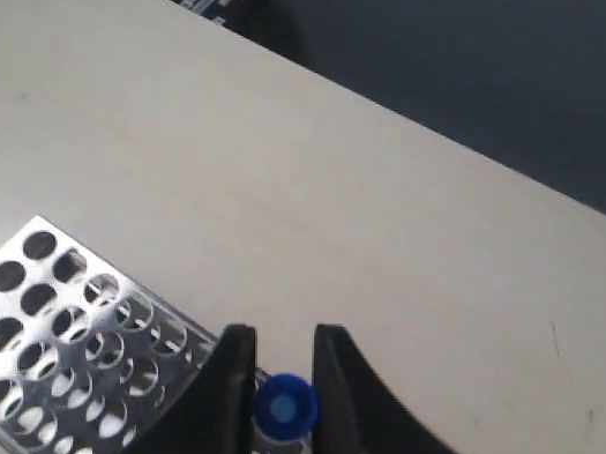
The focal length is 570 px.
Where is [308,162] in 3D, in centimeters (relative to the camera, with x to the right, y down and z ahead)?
(0.5, -5.9, 51.7)

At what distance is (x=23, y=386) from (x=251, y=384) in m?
0.267

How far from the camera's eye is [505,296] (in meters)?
0.462

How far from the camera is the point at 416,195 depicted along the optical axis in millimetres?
507

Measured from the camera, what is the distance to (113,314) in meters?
0.338

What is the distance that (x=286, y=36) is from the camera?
1029 mm

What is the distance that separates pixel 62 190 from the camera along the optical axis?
0.478 metres

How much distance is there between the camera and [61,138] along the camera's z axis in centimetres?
50.7

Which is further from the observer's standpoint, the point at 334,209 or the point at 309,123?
the point at 309,123

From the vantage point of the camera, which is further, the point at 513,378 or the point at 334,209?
the point at 334,209

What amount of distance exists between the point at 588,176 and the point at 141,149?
2.180 ft

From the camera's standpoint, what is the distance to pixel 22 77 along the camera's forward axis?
54.2 cm

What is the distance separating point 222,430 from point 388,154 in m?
0.470

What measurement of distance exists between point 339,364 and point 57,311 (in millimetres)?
284

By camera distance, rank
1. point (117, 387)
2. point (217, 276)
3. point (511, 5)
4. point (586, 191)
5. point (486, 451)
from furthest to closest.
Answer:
1. point (586, 191)
2. point (511, 5)
3. point (217, 276)
4. point (486, 451)
5. point (117, 387)

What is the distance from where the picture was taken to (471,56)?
817mm

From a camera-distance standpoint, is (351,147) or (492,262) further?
(351,147)

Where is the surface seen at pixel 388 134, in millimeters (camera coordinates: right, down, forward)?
(81, -88, 542)

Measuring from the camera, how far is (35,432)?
0.300 m

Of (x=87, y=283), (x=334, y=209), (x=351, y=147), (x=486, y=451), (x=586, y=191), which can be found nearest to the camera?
(x=87, y=283)

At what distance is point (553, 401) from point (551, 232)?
14.7 cm

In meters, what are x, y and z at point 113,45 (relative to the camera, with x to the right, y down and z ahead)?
(-0.193, -0.185, 0.575)

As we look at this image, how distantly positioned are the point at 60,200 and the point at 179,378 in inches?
8.94
